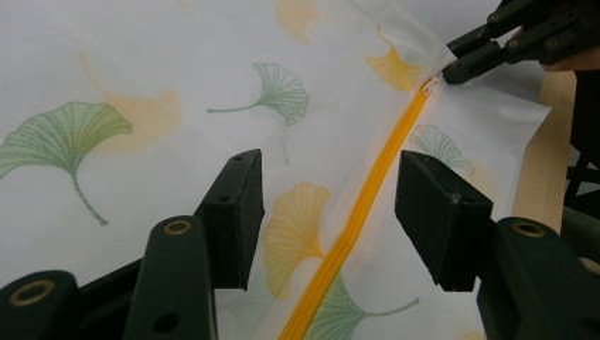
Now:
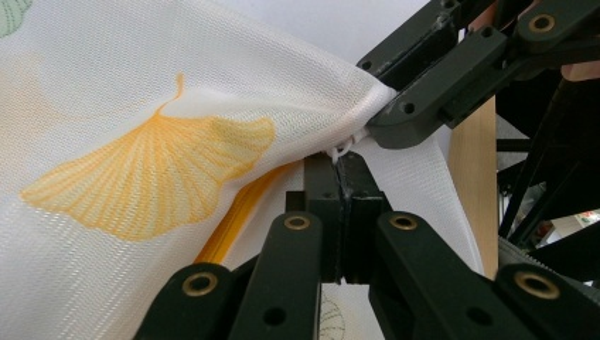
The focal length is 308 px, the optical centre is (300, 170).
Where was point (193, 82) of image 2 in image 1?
[389, 28]
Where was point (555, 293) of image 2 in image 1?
on the gripper
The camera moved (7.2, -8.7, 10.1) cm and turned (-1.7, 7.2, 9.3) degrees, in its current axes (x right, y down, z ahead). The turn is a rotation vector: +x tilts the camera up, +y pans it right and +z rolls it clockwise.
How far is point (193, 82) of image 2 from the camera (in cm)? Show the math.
Match in image 1: (389, 28)
Lens distortion: small
Corrected for the turn = (389, 28) rotated by (1.7, -7.2, -9.3) degrees = (325, 11)
Disparity in x = 325 - 193 = 132 px
Pixels from centre = 325 - 300 = 25 px
Depth = (focal length * move right - pixels from centre * move ahead) / disparity = (308 * 7.2 - 25 * 10.1) / 132 = (2217.6 - 252.5) / 132 = 1965.1 / 132 = 14.9 cm
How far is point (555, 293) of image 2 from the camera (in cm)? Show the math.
Match in image 1: it moves with the camera, so can't triangulate
Estimated depth: about 5.4 cm
